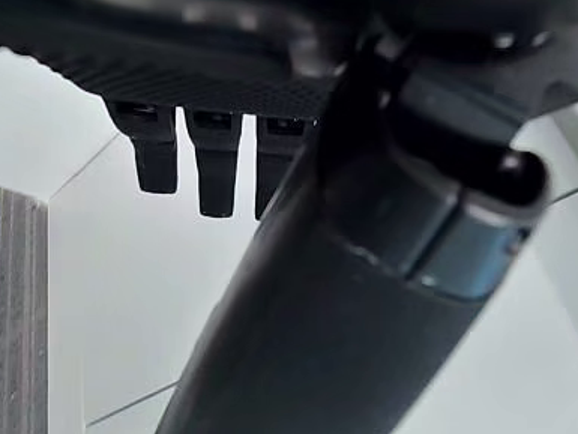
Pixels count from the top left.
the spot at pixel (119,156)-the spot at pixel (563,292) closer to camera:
The spot at pixel (563,292).
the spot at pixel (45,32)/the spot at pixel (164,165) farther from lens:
The spot at pixel (164,165).
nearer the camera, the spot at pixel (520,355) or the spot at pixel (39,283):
The spot at pixel (520,355).
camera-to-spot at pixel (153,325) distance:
57.8 centimetres.
